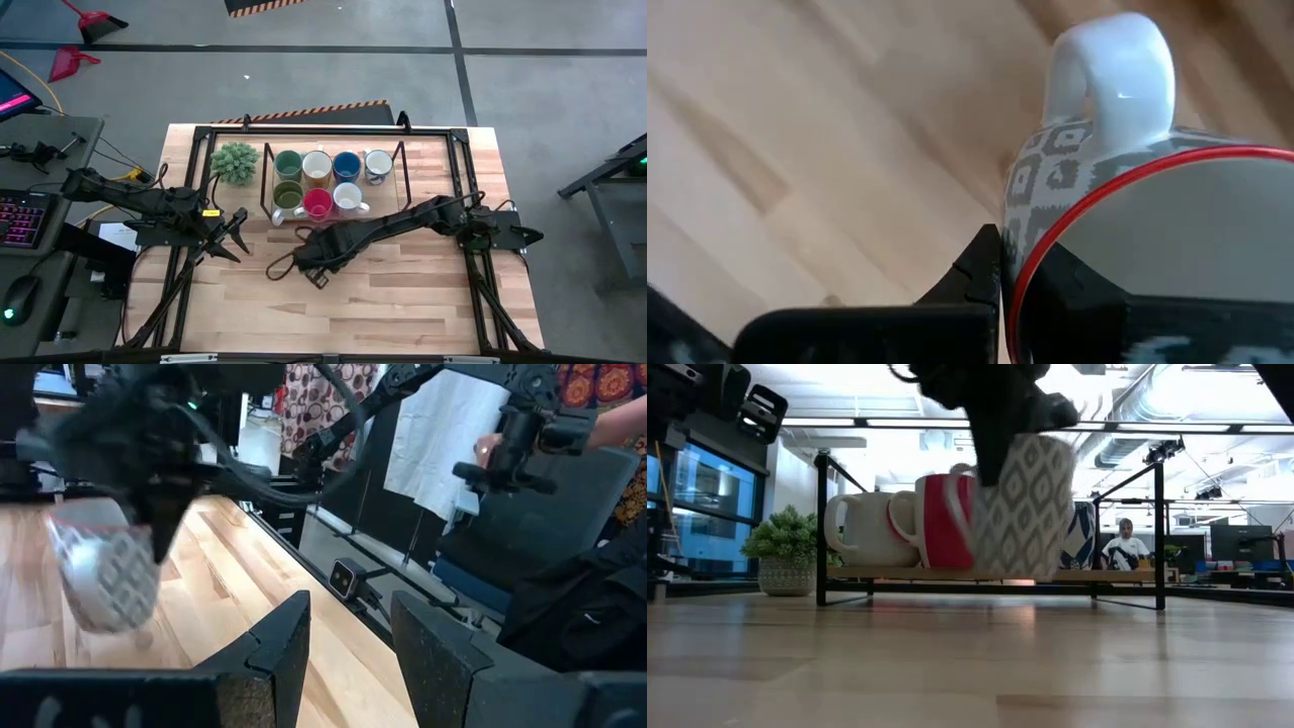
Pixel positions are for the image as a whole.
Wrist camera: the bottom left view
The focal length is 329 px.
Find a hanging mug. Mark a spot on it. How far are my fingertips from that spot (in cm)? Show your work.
Where the fingertips would meet: at (356, 606), depth ≈ 11.0 cm
Hanging mug: at (101, 576), depth ≈ 24.5 cm
Forward = object depth − fingertip depth = 24.5 − 11.0 = 13.5 cm
Right of the fingertips ≈ -17.9 cm
Down from the fingertips ≈ 0.1 cm
Total distance = √(forward² + right² + down²) = √(13.5² + (-17.9)² + 0.1²) = 22.4 cm
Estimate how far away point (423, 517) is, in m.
2.190
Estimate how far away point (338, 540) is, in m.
2.561
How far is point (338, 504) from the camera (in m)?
2.844
